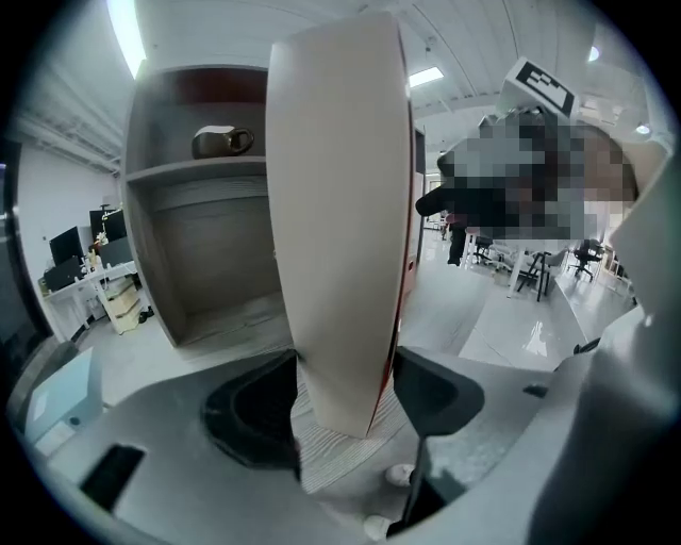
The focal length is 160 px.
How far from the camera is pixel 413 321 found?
0.318m

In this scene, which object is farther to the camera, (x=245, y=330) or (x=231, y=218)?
(x=231, y=218)

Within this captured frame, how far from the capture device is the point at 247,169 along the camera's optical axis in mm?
285

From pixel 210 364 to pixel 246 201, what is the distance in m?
0.375

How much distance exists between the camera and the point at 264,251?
428 mm

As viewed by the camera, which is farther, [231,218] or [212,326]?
[231,218]

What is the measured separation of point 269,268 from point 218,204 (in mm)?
221

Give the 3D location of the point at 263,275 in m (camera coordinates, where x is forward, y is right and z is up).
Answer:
(0.443, -0.233, -0.015)

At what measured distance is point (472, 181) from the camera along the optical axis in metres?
0.068

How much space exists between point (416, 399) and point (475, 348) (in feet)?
0.922

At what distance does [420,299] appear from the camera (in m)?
0.400

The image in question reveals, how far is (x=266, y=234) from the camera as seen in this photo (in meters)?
0.419

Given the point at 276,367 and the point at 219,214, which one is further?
the point at 219,214

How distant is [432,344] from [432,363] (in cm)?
25.2

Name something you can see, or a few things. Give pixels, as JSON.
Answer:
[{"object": "beige box", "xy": [341, 214]}]

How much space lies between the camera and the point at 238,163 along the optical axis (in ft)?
0.773

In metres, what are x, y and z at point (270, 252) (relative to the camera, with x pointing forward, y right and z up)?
(0.440, -0.208, 0.050)

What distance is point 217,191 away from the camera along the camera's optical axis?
0.304m
